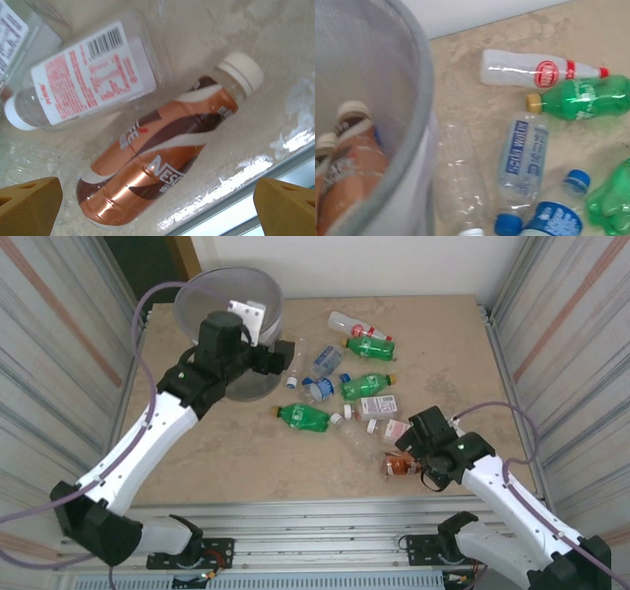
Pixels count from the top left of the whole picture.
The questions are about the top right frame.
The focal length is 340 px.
- Quick one: lateral offset from the jaws to the yellow cap at (534, 103) (cm)? Return JSON. Positive means left.
- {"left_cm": -7.9}
- I'd like the distance from the camera to the yellow cap at (534, 103). In cm, please. Return JSON.
- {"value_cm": 48.0}
